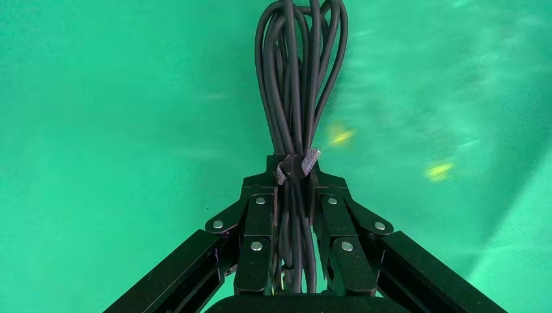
depth from camera for the spot at pixel (379,83)
[mm] 173 mm
distance camera the spot at pixel (157,177)
[mm] 199 mm
camera to the spot at pixel (392,90) distance pls
[mm] 173 mm
How far does the spot at pixel (299,100) lie from the point of view of this shot? [mm] 146 mm
Tell me if the spot at pixel (263,265) is farther away than the spot at pixel (189,105). no
How far into the scene is the spot at pixel (359,270), counting from the camera? [mm] 83 mm
